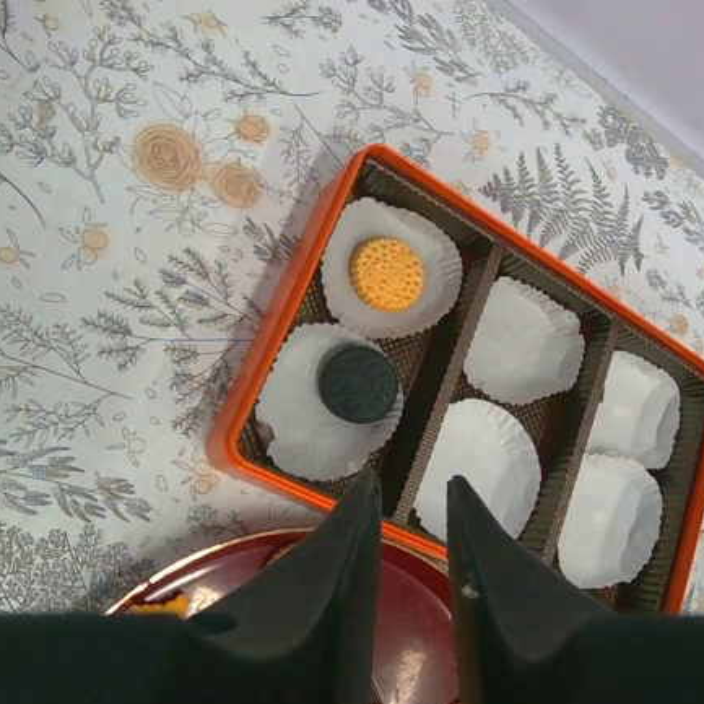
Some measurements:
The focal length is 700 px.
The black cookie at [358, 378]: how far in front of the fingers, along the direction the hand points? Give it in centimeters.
Around 19.6 cm.
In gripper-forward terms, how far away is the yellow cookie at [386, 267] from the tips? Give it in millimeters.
Around 262 mm.
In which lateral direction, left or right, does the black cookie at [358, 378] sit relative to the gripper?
Left.
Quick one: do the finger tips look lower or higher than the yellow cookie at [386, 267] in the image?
Lower.
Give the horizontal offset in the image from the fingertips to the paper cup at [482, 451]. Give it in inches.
Right by 1.5 in.
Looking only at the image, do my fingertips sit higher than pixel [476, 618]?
Yes.
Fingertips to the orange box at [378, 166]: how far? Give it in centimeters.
Around 31.1 cm.
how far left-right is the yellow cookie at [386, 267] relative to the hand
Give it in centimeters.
Left by 2.3 cm.
